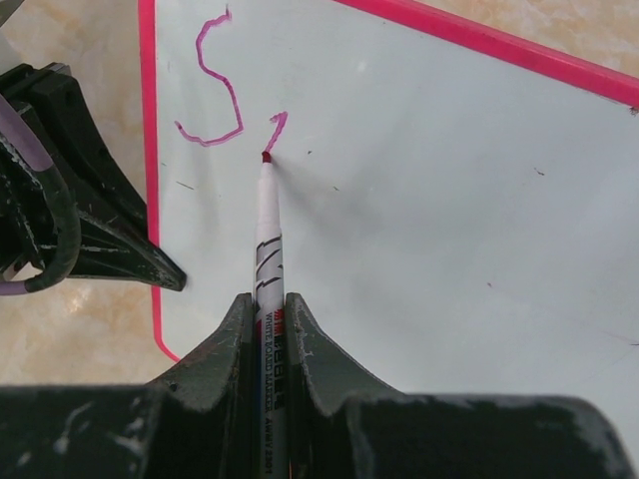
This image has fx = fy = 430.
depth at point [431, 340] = 21.4cm.
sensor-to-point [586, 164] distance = 14.3cm.
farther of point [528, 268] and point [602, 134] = Point [528, 268].
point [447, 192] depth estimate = 16.3cm.
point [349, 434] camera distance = 3.2cm.
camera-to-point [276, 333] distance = 11.0cm.
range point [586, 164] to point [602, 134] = 1.0cm.
